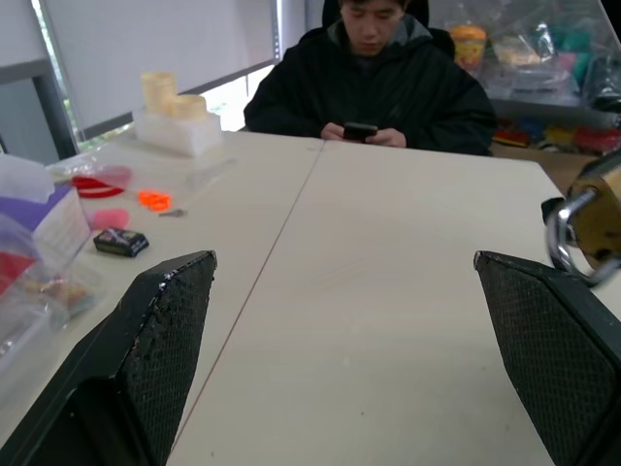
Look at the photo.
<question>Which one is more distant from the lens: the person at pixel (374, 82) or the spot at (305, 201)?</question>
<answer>the person at pixel (374, 82)</answer>
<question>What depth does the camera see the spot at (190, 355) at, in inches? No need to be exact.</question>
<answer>3 inches</answer>
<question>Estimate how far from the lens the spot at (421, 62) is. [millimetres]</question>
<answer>955 millimetres</answer>
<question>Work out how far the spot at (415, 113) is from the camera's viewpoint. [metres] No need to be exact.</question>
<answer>0.96 metres</answer>
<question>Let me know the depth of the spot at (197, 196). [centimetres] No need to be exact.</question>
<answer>51 centimetres</answer>
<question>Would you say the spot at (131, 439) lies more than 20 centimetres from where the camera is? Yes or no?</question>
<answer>no</answer>
